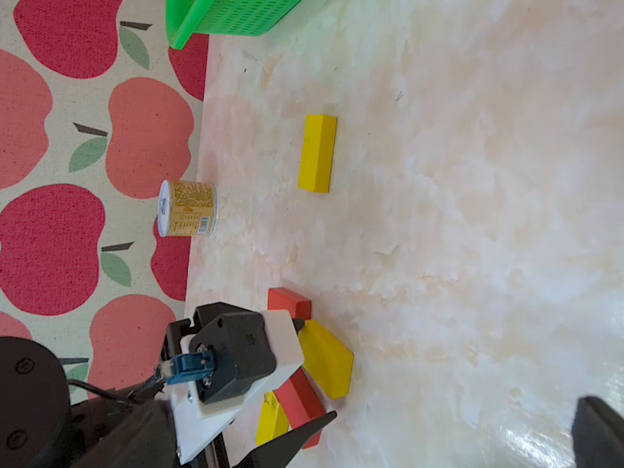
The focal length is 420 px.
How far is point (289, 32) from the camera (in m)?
0.443
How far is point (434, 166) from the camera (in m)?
0.257
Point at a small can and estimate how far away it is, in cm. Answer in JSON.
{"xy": [188, 197], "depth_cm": 58.5}
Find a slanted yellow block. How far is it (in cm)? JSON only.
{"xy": [275, 418], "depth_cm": 37.8}
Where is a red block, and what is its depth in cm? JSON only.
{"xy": [279, 293], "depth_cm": 39.0}
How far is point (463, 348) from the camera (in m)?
0.230
